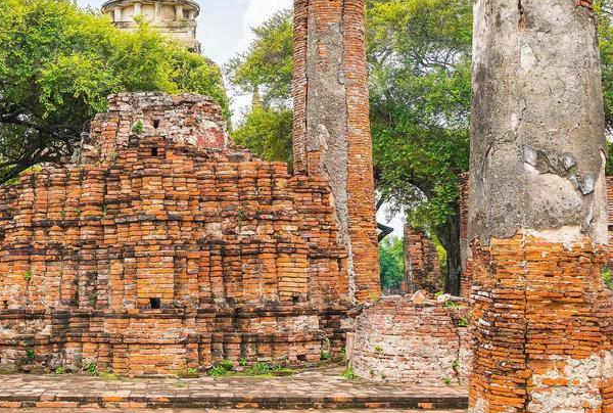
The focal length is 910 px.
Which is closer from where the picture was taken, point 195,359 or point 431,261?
point 195,359

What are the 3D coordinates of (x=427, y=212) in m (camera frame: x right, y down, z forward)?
(3.16, 0.09, 25.60)

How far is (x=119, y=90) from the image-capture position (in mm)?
18387

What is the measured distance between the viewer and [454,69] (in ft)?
81.0

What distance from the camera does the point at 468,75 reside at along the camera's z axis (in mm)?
24440

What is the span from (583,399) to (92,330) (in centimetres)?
695

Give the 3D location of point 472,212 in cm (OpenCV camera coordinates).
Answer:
(138, 3, 819)

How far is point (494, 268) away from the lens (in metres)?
7.75

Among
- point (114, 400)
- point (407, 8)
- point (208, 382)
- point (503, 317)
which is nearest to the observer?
point (503, 317)

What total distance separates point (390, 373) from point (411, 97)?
13630 millimetres

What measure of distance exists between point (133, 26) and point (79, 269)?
61.2 ft

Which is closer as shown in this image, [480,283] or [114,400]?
[480,283]

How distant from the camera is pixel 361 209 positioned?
54.0ft

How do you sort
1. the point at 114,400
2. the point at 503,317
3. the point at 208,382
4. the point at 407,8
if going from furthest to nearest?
1. the point at 407,8
2. the point at 208,382
3. the point at 114,400
4. the point at 503,317

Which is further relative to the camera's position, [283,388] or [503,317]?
[283,388]

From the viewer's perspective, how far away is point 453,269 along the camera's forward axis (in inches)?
1091

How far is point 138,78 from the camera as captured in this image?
1862cm

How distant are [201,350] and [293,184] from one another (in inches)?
120

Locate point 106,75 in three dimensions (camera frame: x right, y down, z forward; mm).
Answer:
(-3928, -2571, 17593)

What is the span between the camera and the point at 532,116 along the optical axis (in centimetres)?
779

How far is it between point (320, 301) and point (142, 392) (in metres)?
4.68

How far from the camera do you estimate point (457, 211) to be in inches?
964

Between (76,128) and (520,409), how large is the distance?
46.7 ft
